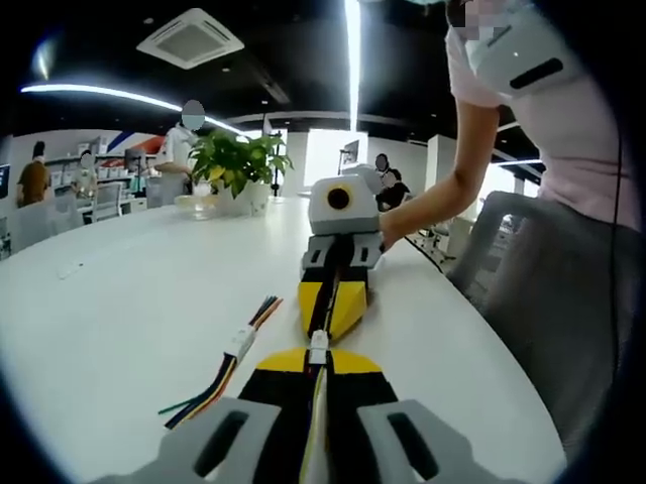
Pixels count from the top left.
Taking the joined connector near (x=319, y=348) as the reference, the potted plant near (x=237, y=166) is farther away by 49.2 cm.
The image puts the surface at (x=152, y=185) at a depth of 167.2 cm.
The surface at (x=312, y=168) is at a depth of 530.0 cm.
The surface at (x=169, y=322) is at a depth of 14.4 cm.
